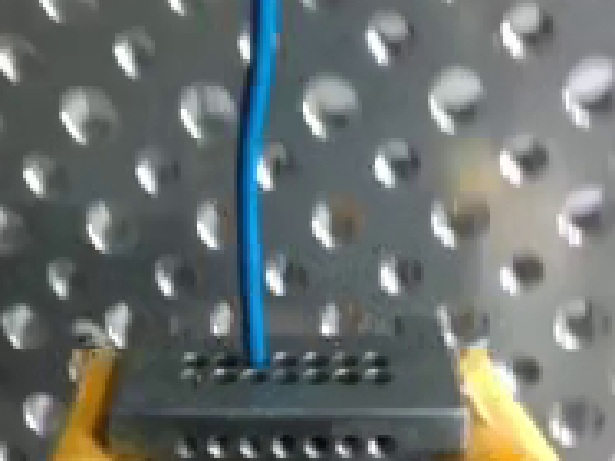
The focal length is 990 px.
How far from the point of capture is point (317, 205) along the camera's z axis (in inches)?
6.52

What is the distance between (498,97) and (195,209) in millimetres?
53

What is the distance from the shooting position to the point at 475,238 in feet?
0.54

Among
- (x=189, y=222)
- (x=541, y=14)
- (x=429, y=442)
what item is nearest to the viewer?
(x=429, y=442)

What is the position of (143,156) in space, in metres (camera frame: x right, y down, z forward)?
(-0.027, -0.012, 0.164)

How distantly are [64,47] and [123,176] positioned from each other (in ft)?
0.08

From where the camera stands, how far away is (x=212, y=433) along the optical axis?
0.11 metres

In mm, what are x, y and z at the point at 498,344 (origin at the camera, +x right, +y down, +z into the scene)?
(33, 20, 175)

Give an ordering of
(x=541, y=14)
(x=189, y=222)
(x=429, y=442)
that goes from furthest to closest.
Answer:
(x=189, y=222) > (x=541, y=14) > (x=429, y=442)

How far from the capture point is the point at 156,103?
0.524ft

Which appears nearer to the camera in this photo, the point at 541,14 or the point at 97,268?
the point at 541,14

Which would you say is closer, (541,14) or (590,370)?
(541,14)

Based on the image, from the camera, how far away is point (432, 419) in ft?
0.35

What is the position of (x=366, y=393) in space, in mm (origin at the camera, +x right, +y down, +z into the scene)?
(7, 18, 111)

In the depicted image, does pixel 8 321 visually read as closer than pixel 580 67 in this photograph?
No

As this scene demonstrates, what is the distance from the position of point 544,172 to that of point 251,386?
7.0 centimetres

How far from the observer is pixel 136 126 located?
0.531 feet

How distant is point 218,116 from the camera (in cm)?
16.0

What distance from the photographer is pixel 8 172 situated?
16.8cm

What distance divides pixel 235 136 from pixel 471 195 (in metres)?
0.04

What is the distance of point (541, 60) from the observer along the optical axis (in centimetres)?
15.1

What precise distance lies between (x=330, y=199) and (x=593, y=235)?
0.04 metres

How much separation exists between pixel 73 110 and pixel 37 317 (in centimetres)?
4.3
